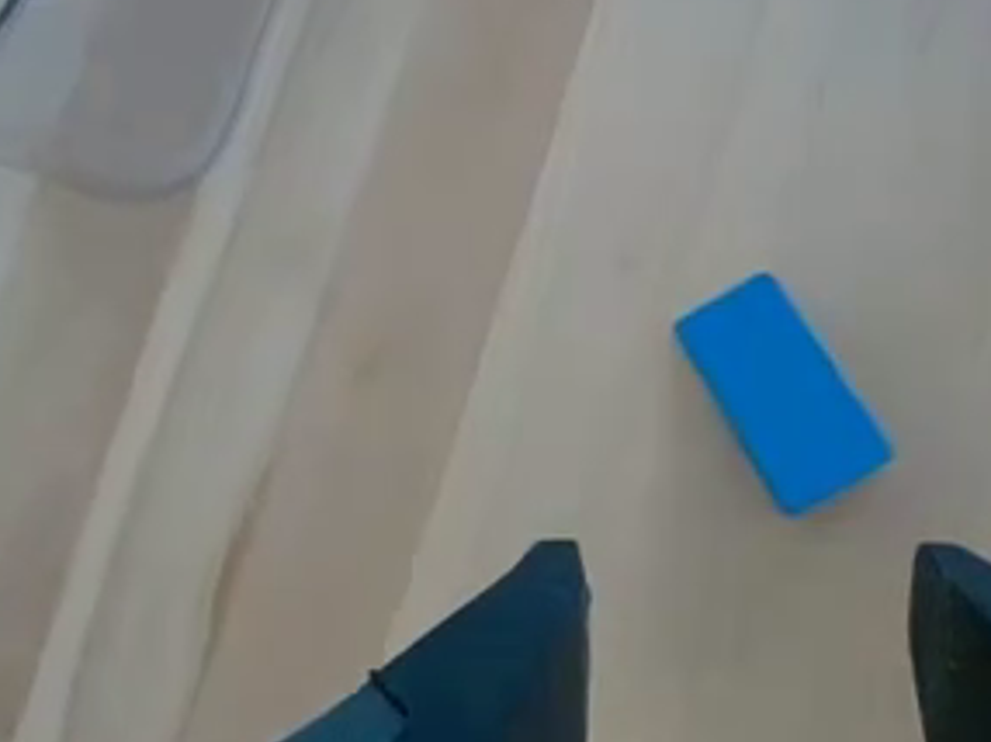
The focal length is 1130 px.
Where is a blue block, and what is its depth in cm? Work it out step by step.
Position in the image: (781, 400)
Edges: (716, 297), (847, 493)
Apparent span = sqrt((847 - 716)^2 + (493 - 297)^2) = 236 px
Actual span ≈ 6.6 cm
Depth = focal length * actual span / apparent span = 1130 * 6.6 / 236 = 31.6 cm
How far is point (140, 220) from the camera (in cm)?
33.0
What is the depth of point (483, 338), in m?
0.32
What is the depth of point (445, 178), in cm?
32.5
